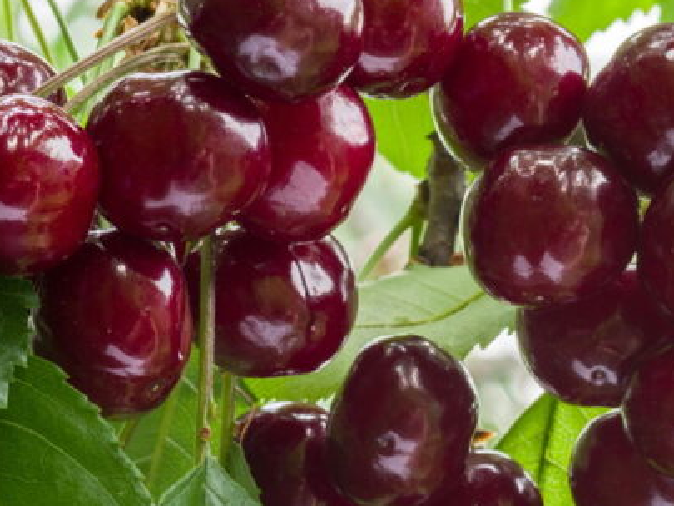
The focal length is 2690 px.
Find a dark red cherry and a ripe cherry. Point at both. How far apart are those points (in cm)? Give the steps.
Dark red cherry: at (177, 153), depth ≈ 35.3 cm
Ripe cherry: at (20, 185), depth ≈ 34.1 cm
Gap across the image ≈ 1.9 cm
Depth gap = 35.3 - 34.1 = 1.2 cm
Total distance = √(gap across the image² + depth gap²) = √(1.9² + 1.2²) = 2.2 cm
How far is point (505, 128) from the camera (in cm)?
39.5
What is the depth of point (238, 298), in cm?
38.9
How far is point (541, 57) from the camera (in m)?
0.393
